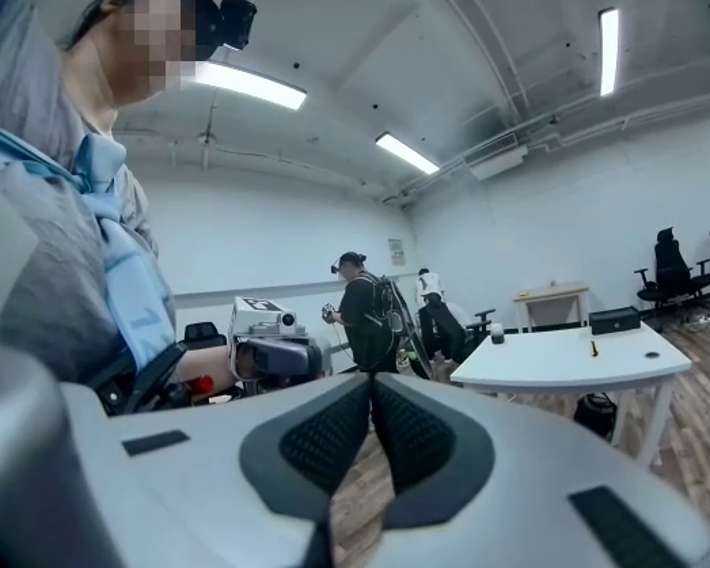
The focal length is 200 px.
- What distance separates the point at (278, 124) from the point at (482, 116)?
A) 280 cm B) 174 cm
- A
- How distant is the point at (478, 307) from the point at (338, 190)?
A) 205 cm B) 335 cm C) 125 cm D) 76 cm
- B
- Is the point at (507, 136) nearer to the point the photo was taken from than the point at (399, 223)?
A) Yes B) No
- A
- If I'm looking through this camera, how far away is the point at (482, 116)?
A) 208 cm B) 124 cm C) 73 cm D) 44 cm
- A
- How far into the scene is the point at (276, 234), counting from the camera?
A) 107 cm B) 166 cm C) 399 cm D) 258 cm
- D
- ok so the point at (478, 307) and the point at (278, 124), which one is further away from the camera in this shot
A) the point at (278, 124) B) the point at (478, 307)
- B
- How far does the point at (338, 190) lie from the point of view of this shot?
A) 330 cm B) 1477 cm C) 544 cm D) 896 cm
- A
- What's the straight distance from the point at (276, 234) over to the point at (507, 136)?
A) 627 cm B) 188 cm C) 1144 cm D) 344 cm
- D
